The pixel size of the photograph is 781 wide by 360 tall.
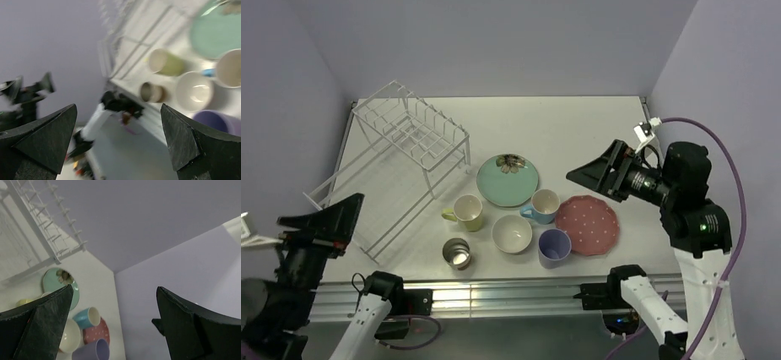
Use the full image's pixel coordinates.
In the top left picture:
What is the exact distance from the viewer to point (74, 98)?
2.922ft

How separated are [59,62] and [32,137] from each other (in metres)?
0.78

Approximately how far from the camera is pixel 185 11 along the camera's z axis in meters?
0.52

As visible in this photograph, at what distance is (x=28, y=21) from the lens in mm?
664

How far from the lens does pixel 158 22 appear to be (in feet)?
2.08

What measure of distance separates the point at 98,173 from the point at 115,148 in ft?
0.89

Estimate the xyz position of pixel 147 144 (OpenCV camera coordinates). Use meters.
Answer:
(0.099, 0.227, 0.608)

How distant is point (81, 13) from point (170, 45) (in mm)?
506

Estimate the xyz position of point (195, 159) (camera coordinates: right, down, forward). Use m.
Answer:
(0.038, 0.037, 0.077)

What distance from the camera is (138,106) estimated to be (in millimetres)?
664

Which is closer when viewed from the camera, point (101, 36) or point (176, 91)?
point (176, 91)

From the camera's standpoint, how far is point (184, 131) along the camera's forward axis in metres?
0.09

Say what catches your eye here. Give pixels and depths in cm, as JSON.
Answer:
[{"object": "yellow mug", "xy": [166, 62], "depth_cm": 44.8}]

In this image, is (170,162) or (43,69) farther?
(43,69)

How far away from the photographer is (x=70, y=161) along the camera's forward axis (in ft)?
2.33

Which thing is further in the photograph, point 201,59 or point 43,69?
point 43,69

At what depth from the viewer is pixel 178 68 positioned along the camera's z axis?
1.624ft

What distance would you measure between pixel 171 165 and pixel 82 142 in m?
0.41
